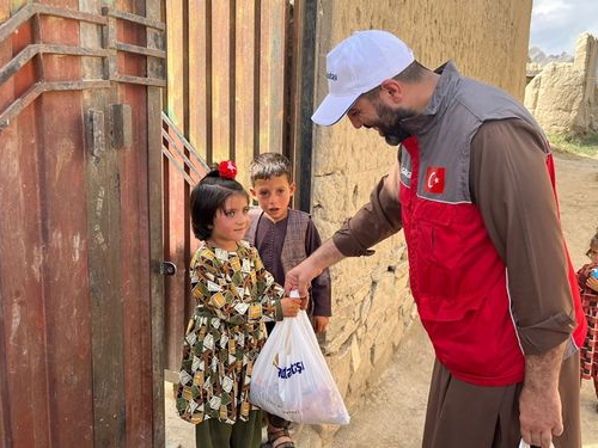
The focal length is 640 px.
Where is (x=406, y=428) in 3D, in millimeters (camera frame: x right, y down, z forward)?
(649, 1240, 3884)

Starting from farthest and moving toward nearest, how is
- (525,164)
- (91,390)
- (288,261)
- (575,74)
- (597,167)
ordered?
(575,74), (597,167), (288,261), (91,390), (525,164)

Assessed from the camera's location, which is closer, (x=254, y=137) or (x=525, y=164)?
(x=525, y=164)

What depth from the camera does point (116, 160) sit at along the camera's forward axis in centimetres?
196

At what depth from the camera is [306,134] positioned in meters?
3.06

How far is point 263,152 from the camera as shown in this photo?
302cm

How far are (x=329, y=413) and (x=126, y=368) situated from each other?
2.59 feet

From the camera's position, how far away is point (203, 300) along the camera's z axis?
2328 millimetres

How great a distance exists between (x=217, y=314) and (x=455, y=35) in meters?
3.84

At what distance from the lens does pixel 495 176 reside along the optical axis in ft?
5.51

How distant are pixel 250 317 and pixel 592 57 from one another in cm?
2022

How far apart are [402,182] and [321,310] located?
1.04 m

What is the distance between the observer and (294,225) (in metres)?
2.82

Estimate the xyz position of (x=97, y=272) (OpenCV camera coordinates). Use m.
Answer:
(-0.60, 0.15, 1.95)

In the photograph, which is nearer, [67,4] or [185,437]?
[67,4]

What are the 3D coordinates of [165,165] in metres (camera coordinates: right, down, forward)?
(-0.59, -0.26, 2.85)

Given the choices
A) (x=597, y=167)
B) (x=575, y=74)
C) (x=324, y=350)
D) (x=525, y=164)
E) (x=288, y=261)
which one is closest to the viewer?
(x=525, y=164)

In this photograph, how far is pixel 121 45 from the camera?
187 cm

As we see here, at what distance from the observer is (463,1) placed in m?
5.42

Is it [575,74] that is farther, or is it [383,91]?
[575,74]

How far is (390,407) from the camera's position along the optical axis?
411cm

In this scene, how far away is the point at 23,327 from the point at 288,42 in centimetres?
186

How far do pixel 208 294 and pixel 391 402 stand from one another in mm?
2295
